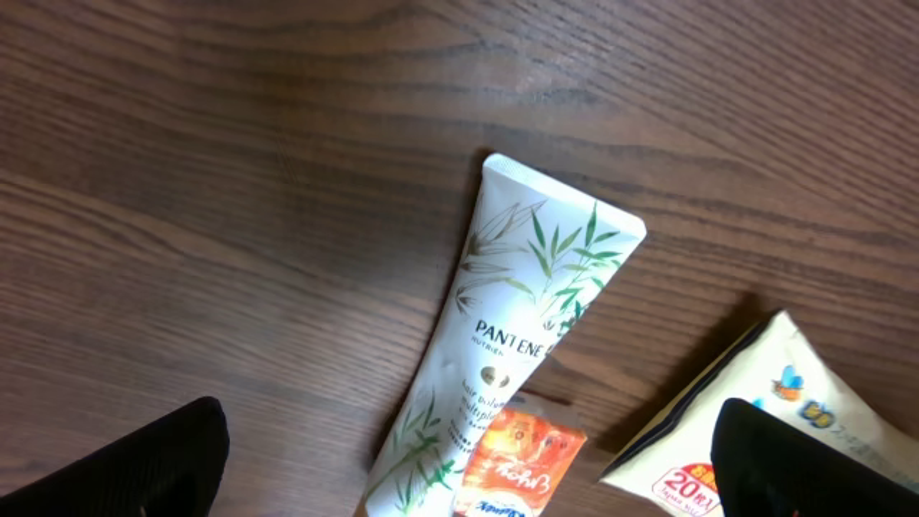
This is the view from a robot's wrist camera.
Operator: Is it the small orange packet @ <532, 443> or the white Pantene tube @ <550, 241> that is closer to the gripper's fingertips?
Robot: The white Pantene tube
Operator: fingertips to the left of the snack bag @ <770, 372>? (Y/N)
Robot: Y
